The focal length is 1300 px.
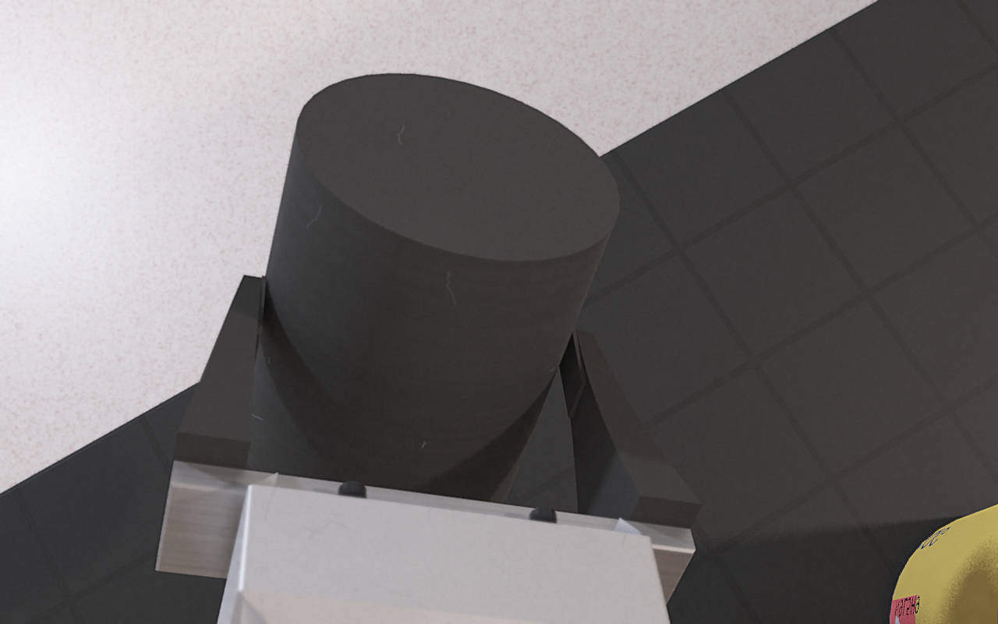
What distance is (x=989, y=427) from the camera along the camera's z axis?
16.31 inches

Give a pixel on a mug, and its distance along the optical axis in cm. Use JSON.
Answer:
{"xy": [422, 285], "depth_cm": 24.5}

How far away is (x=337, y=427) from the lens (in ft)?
0.884

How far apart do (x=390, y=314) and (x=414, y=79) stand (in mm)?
65

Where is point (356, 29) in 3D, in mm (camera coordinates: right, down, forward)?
(-136, -270, 1244)

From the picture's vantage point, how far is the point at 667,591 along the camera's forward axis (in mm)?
243

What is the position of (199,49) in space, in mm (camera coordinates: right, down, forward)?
(-284, -249, 1240)

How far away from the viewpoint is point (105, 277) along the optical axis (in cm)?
117.8

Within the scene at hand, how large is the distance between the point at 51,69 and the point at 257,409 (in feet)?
3.446

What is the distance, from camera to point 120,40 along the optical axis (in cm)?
124.3

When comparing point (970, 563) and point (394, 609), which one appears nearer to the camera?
point (394, 609)

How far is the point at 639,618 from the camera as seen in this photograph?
0.211 meters

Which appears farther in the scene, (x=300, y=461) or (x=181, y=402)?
(x=181, y=402)

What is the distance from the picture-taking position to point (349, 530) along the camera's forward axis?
209mm

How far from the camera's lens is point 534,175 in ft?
0.886

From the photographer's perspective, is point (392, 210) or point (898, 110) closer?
point (392, 210)

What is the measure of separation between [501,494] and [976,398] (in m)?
0.192
